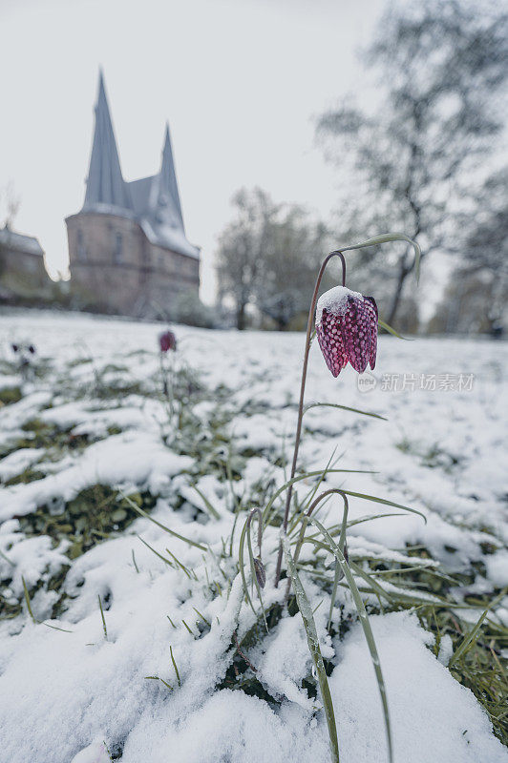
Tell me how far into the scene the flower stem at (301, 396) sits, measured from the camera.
~21.9 cm
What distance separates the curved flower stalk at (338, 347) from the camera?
~21.8 cm
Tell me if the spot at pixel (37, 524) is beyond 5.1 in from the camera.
yes
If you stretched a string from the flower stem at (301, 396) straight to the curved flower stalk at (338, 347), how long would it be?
~3.3 cm
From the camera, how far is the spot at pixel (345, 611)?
~22.8 cm
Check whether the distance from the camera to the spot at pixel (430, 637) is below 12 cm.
no
